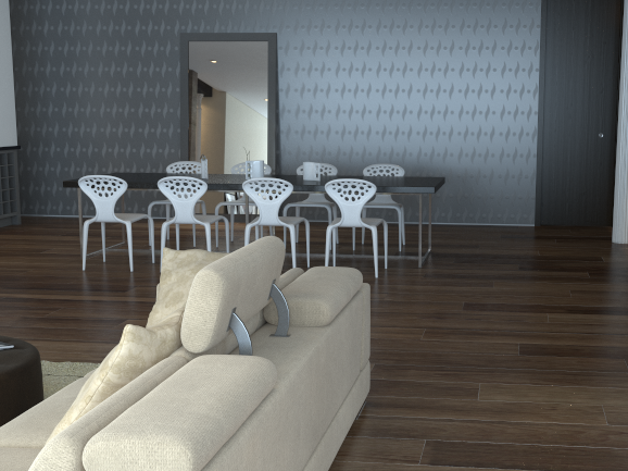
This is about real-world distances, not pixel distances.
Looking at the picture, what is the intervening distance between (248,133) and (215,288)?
9232mm

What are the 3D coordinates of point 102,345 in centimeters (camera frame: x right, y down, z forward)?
(-126, 66, 589)

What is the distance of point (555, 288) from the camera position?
7.50 m

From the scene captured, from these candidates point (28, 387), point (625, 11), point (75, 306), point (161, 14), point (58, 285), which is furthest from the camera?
point (161, 14)

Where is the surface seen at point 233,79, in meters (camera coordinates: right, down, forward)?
(-0.98, -1.89, 12.00)

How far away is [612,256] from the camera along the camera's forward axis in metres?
9.13

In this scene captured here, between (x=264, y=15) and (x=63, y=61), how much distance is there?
104 inches

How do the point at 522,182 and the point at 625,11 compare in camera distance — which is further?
the point at 522,182

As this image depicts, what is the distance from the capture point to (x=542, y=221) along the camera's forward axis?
11.6 meters

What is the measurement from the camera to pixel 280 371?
3.06 meters

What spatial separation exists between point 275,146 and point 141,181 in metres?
3.13

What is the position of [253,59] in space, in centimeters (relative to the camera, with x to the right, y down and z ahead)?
(-72, -214, 1194)

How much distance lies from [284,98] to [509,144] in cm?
280

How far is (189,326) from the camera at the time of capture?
2.91m

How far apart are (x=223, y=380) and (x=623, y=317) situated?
4530 millimetres

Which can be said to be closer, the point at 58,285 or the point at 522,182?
the point at 58,285

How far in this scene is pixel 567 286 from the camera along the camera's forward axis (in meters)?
7.58

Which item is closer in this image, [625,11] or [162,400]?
[162,400]

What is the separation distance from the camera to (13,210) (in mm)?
11907

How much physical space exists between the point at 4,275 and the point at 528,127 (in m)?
6.19

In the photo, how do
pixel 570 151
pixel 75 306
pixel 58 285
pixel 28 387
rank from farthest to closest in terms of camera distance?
pixel 570 151 > pixel 58 285 > pixel 75 306 > pixel 28 387

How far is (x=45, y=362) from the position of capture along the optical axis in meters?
5.44

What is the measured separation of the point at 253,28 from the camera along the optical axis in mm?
11930
